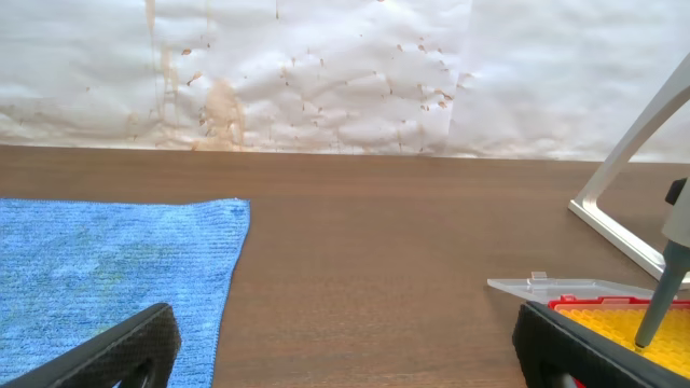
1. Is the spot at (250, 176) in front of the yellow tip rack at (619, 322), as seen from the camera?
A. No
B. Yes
A.
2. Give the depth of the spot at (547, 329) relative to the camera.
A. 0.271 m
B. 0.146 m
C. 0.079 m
C.
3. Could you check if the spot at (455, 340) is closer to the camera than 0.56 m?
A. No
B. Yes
B.
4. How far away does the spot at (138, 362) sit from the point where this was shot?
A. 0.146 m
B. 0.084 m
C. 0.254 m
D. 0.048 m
B.
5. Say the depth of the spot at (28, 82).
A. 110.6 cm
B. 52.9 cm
B.
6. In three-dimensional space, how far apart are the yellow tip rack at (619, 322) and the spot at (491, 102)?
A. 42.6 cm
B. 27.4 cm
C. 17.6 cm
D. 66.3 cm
A.
